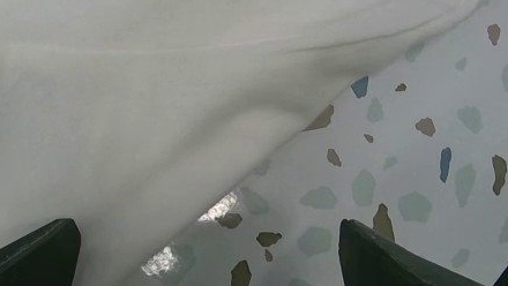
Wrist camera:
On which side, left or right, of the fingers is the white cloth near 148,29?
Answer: left
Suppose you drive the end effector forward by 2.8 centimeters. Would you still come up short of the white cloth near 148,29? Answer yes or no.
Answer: yes
